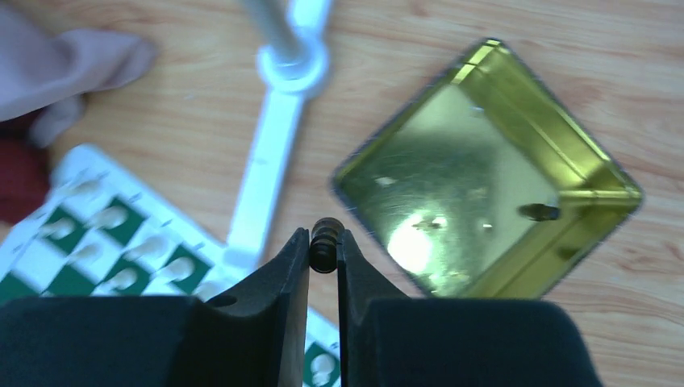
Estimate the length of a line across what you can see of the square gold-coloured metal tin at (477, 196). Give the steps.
True size ≈ 17.7 cm
Edges: (402, 267), (568, 113)
Size in the image = sqrt((568 - 402)^2 + (267 - 113)^2) = 226 px
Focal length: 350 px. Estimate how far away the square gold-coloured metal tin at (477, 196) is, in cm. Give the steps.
Depth = focal length * true size / size in the image = 350 * 17.7 / 226 = 27.4 cm
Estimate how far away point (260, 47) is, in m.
0.315
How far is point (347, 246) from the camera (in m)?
0.117
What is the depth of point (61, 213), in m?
0.312
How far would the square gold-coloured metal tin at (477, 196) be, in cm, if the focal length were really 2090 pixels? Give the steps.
Depth = focal length * true size / size in the image = 2090 * 17.7 / 226 = 163.7 cm
